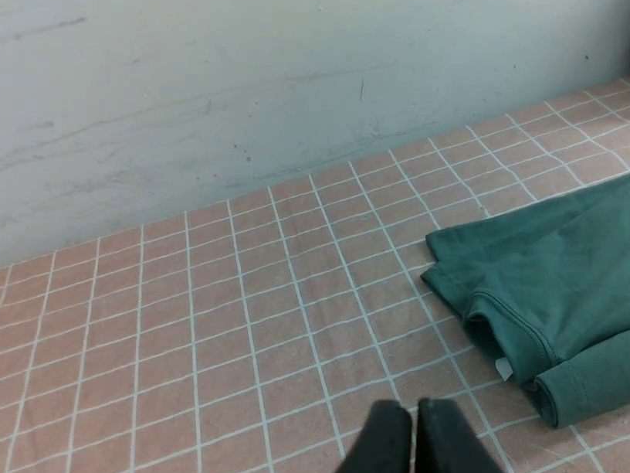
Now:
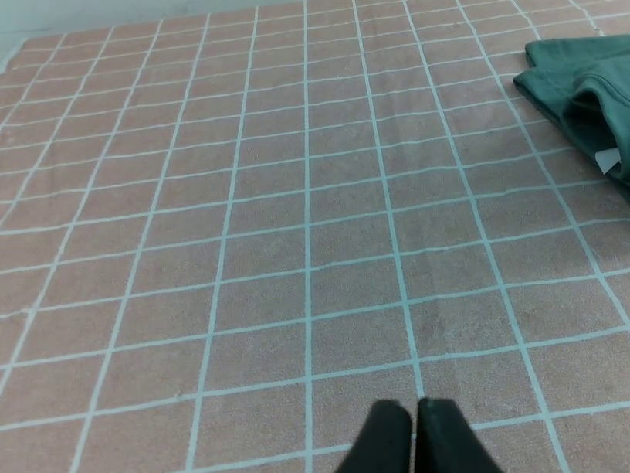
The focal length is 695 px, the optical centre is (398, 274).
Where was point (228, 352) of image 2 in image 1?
out of view
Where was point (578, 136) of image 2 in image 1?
[480, 342]
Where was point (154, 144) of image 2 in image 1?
[120, 390]
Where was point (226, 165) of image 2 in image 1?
[189, 404]
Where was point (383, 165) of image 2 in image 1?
[325, 384]
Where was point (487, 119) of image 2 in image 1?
[405, 320]
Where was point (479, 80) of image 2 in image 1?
[393, 277]
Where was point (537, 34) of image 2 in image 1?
[434, 219]
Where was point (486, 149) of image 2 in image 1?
[408, 356]
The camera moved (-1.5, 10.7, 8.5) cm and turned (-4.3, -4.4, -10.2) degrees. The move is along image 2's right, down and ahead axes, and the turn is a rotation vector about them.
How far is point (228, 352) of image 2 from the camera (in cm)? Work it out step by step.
Same point in image 1: out of view, so can't triangulate
Estimated depth ≈ 33.0 cm
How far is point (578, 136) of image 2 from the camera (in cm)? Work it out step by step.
Same point in image 1: (480, 342)
Lens distortion: small
With the camera's turn undone = (480, 342) rotated by (4.3, 4.4, 10.2) degrees = (525, 309)
Disparity in y = 309 − 136 = 173 px
Pixels from centre = 309 − 274 = 35 px
Depth = (focal length × move down − pixels from centre × move ahead) ÷ disparity = (695 × 10.7 − 35 × 8.5) ÷ 173 = (7436.5 − 297.5) ÷ 173 = 7139 ÷ 173 = 41.3 cm
